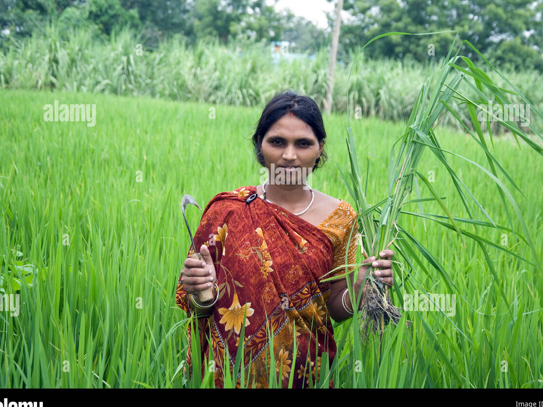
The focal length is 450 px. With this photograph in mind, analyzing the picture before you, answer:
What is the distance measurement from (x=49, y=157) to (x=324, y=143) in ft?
9.64

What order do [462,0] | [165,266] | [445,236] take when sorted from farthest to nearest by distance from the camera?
[462,0]
[445,236]
[165,266]

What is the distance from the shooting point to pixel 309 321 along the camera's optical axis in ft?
4.32

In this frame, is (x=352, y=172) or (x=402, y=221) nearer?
(x=352, y=172)

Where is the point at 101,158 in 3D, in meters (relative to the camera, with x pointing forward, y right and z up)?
(3.66, -1.36, 0.36)

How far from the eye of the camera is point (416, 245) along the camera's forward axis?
1.35 meters

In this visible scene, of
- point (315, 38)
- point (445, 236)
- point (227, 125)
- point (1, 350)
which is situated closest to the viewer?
point (1, 350)

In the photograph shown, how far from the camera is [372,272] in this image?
1.25m

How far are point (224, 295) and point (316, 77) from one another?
336 inches

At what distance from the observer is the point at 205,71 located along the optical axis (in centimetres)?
958

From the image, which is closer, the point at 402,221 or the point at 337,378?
the point at 337,378

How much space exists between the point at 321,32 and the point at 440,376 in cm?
2824

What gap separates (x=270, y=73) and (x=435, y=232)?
302 inches

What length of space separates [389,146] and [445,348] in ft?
12.2

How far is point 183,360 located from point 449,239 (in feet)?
5.81

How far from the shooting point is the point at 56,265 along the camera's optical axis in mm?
1634

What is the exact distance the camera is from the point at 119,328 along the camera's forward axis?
1.40 meters

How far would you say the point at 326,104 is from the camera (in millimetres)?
7559

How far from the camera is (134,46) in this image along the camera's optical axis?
10295 millimetres

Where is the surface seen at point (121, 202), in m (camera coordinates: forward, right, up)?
(2.57, -0.84, 0.01)

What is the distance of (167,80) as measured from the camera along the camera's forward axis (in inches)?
395
